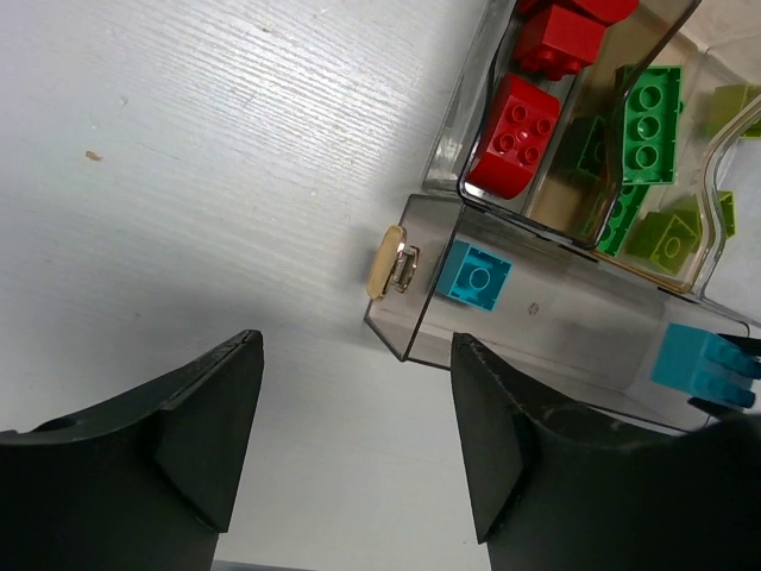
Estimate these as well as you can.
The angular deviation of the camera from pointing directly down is 22 deg.
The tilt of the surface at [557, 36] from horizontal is 8 deg.
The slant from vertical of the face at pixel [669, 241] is 7 deg.
